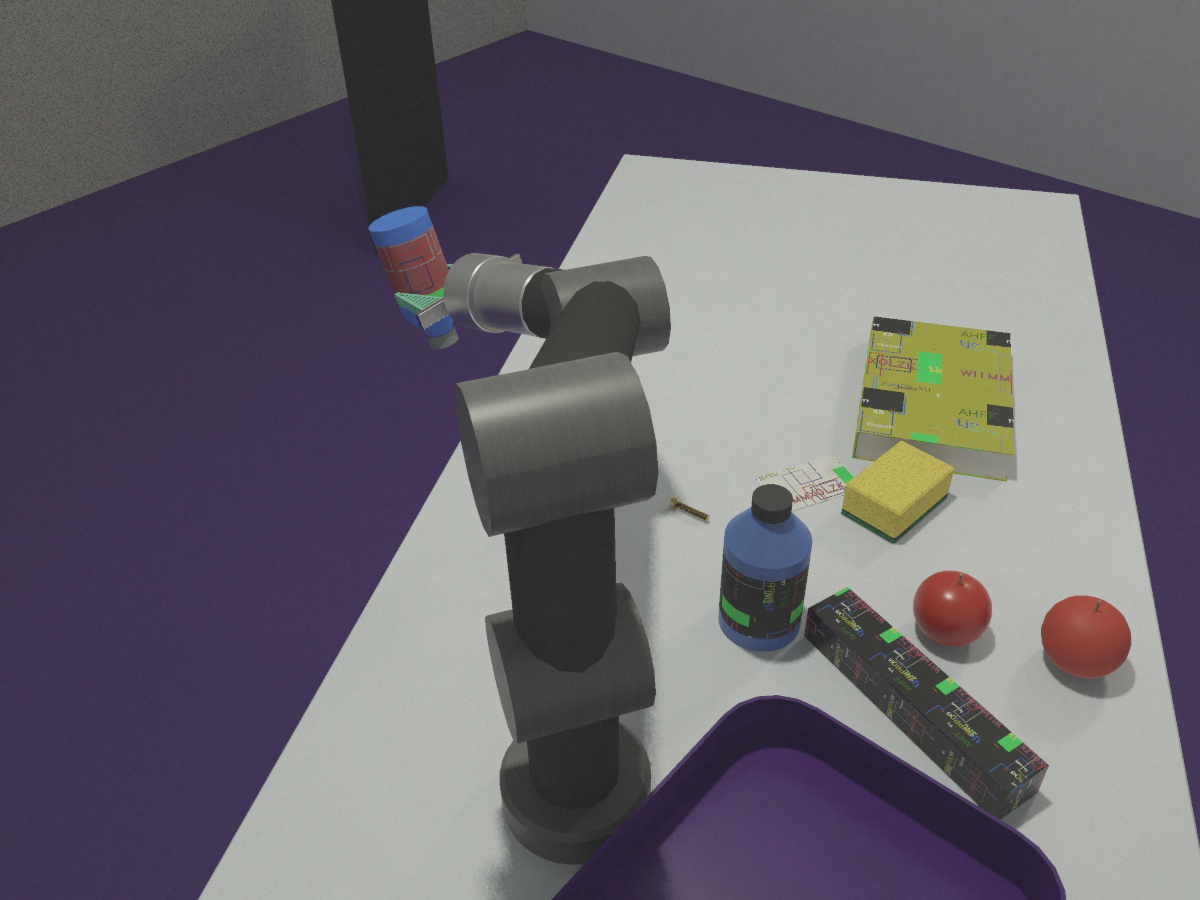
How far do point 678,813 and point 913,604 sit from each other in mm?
258

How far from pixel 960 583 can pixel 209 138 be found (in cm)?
376.4

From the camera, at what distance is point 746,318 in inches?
48.41

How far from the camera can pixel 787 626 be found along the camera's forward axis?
2.750ft

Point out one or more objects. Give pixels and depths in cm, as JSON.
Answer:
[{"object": "sponge", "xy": [897, 491], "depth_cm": 93.9}, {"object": "bottle", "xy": [764, 572], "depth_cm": 79.4}]

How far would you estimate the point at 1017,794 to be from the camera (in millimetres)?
721

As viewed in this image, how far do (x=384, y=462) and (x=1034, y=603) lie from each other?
1860 millimetres

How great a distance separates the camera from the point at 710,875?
702mm

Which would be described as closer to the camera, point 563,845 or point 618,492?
point 618,492

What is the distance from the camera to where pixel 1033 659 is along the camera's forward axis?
839 millimetres

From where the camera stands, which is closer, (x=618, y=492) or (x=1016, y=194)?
(x=618, y=492)

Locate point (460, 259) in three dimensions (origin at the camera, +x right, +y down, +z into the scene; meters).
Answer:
(-0.127, -0.174, 0.975)

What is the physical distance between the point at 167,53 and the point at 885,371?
11.164 ft

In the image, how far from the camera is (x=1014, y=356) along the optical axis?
1.160 meters

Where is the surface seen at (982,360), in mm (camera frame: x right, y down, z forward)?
(393, -92, 1098)

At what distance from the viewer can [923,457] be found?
0.974 metres

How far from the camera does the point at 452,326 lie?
108.3 centimetres

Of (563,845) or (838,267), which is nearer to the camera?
(563,845)
